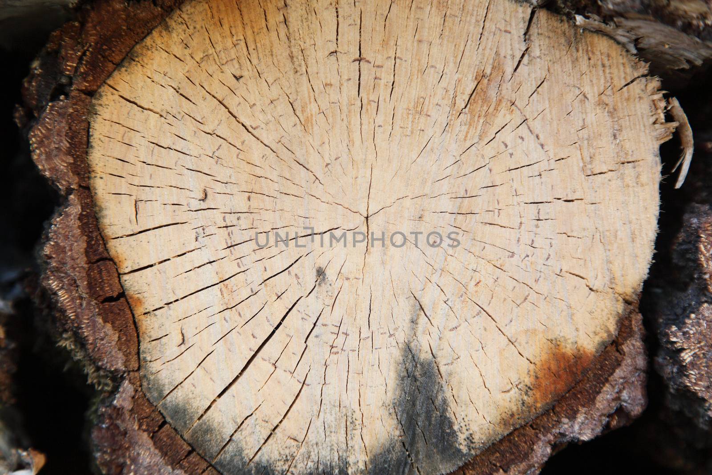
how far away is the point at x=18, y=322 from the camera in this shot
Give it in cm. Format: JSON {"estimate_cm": 27.2}
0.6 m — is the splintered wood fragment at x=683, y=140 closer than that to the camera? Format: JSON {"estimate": true}
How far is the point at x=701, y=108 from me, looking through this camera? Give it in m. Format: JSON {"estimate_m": 0.270}
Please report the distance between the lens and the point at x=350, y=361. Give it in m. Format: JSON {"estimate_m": 0.232}
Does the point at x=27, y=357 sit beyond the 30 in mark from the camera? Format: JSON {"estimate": false}
